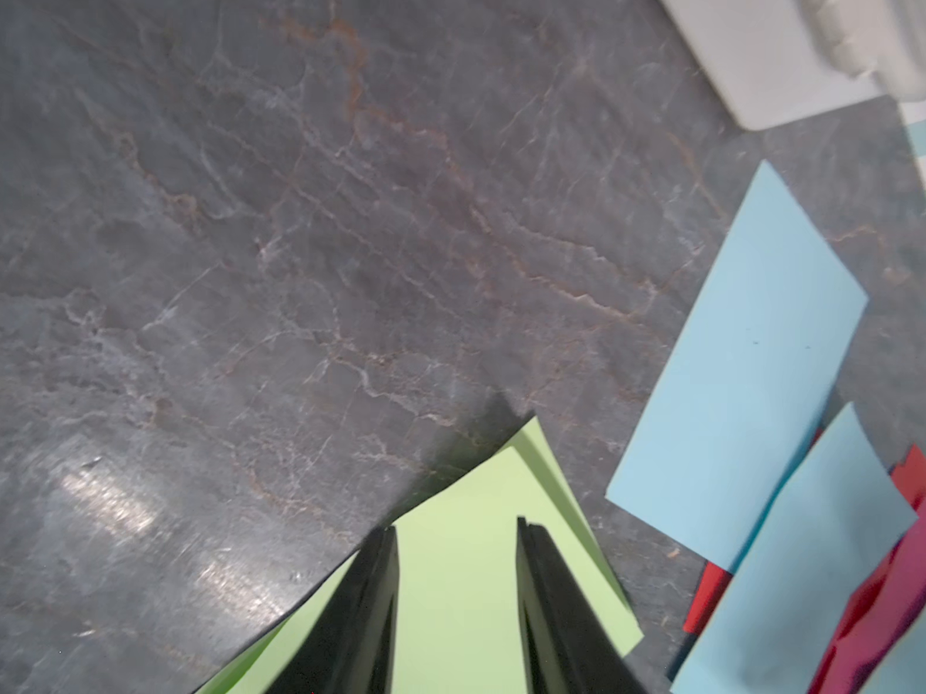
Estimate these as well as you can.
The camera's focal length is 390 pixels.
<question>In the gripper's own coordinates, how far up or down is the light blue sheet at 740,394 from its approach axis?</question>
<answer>The up/down offset of the light blue sheet at 740,394 from the tool axis, in the end effector's frame, is 5.4 centimeters down.</answer>
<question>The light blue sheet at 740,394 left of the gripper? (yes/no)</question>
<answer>no</answer>
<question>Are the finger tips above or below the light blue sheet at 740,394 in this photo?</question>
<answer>In the photo, the finger tips are below the light blue sheet at 740,394.</answer>
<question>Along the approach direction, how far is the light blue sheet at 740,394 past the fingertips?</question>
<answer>The forward offset of the light blue sheet at 740,394 from the gripper's fingertips along the approach axis is 13.8 centimeters.</answer>
